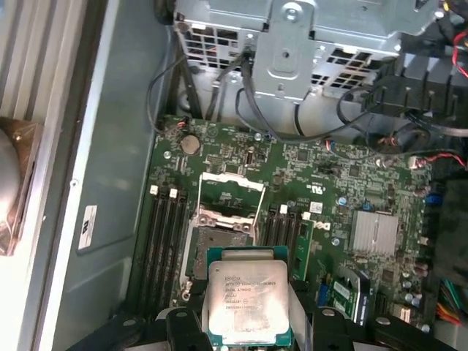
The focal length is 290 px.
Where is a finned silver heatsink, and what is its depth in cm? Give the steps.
Position in the image: (374, 232)
Endpoints: (352, 230), (396, 236)
Span in the image = √((396 - 352)² + (236 - 230)²) = 44 px
Actual span ≈ 4.7 cm
Distance from the camera = focal length × actual span / span in the image = 290 × 4.7 / 44 = 31.0 cm
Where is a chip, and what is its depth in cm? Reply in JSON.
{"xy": [355, 170], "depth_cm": 31.5}
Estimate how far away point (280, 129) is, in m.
0.331
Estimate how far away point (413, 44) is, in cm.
23.8
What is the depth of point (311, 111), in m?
0.332
